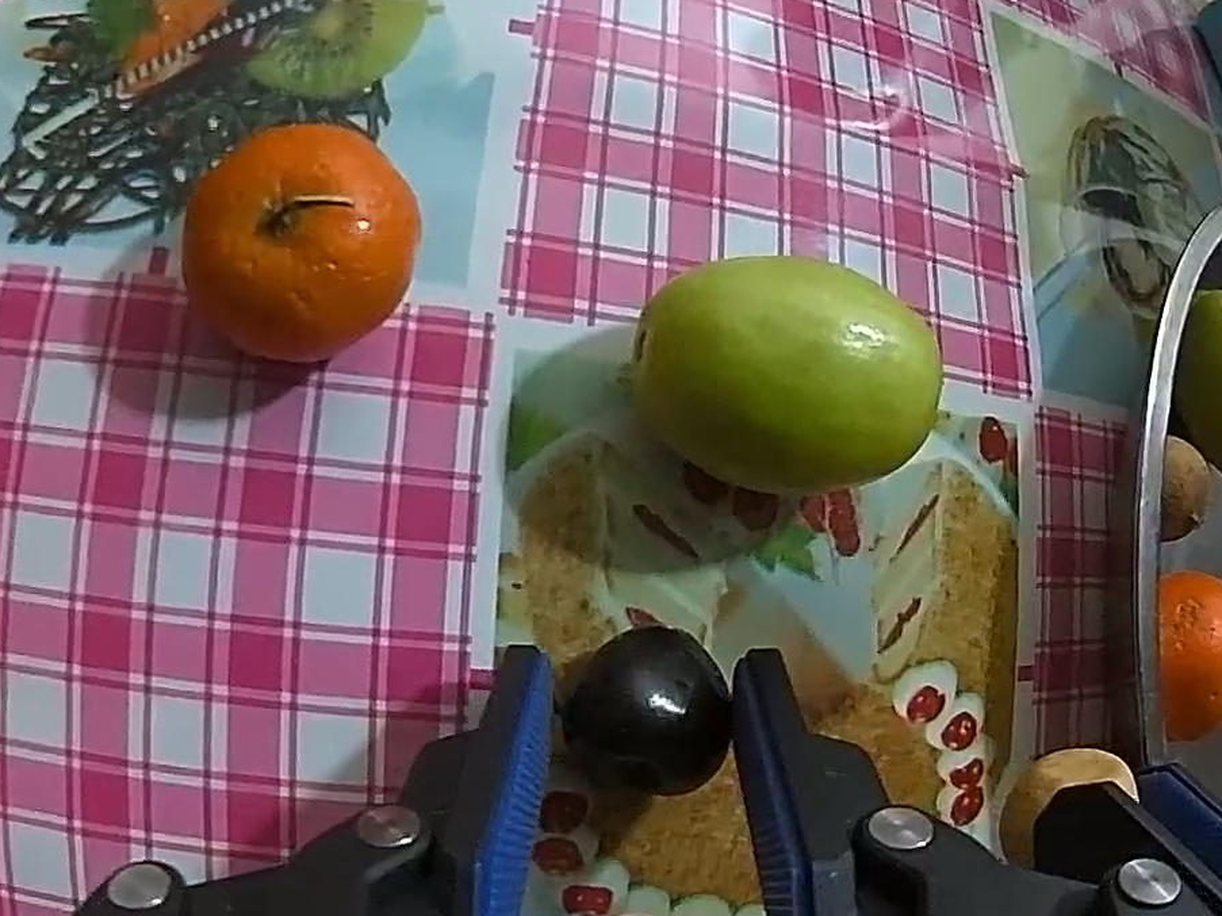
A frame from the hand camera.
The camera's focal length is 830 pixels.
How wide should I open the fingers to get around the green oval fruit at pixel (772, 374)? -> Close to 5.0 centimeters.
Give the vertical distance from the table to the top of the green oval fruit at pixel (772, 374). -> It reaches 3.6 centimeters.
